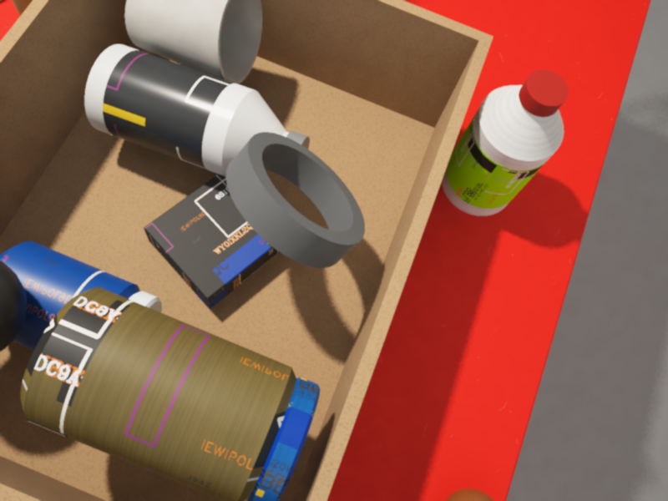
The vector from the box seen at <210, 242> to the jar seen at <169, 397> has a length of 7 inches.
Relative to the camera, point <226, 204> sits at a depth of 18 inches.
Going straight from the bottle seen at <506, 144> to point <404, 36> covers 5 inches.
